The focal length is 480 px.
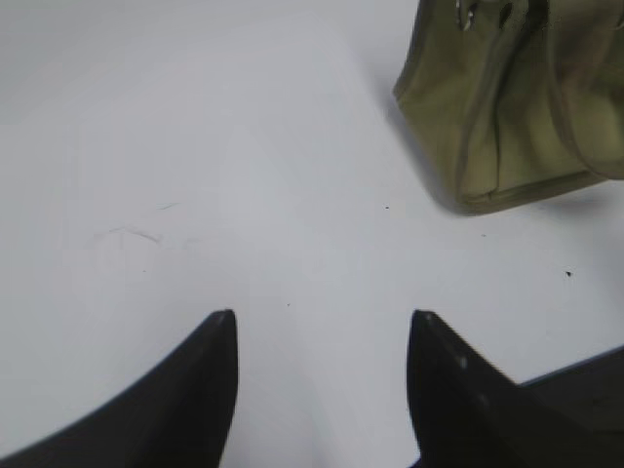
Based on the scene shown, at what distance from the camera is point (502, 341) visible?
1.132 ft

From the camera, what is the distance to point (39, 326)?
371 millimetres

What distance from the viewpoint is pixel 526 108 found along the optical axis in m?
0.354

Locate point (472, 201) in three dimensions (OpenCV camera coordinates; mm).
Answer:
(133, -14, 398)

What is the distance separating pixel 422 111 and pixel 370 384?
0.243 metres

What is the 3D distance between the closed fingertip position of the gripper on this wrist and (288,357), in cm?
23.6

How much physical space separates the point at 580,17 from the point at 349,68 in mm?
270

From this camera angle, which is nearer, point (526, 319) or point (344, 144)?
point (526, 319)

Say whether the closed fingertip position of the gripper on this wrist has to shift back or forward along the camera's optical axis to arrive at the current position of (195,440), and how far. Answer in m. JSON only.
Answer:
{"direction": "back", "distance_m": 0.034}

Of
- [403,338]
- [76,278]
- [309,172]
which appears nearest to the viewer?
[403,338]

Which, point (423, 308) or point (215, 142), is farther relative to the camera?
point (215, 142)

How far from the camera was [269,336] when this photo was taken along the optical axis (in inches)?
14.00

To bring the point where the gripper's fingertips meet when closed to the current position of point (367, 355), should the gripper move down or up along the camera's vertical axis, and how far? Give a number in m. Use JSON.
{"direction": "down", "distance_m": 0.063}

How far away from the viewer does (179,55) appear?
21.68 inches

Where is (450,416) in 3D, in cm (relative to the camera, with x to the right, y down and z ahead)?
(2.5, 3.6, 8.8)

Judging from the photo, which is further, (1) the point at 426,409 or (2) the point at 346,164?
(2) the point at 346,164

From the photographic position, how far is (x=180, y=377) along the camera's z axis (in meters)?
0.085

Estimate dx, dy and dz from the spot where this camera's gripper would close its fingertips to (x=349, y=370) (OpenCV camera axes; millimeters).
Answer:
(24, 72, 218)

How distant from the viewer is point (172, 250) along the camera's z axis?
1.323 ft

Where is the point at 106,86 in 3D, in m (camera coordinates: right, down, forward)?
(-0.223, -0.143, 0.526)

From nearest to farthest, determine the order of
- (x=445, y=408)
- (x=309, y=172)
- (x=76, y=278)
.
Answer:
(x=445, y=408) → (x=76, y=278) → (x=309, y=172)

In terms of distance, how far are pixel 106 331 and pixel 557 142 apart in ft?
1.209

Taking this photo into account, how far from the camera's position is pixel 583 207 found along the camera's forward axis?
40.5 cm

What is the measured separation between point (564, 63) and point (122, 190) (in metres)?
0.366

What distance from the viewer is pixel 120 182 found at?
0.447 meters

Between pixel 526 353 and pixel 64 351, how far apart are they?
33.4 centimetres

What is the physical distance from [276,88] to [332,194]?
15.4cm
